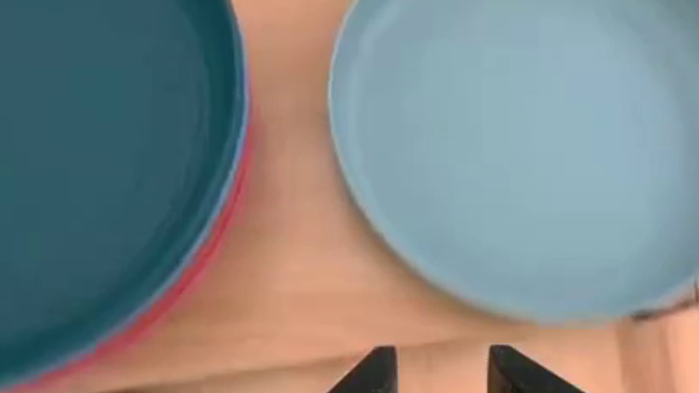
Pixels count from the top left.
How big is the sideways gap from the hand to the pale aqua plate seen at (546, 131), and which way? Roughly is fine. -> Right by 6 cm
Suppose you drive the end effector forward by 7 cm. Would you still come up short of the pale aqua plate seen at (546, 131)? Return a boolean. -> True
Based on the hand-eye camera, up or down to aim at the pale aqua plate seen at (546, 131)? -> Up
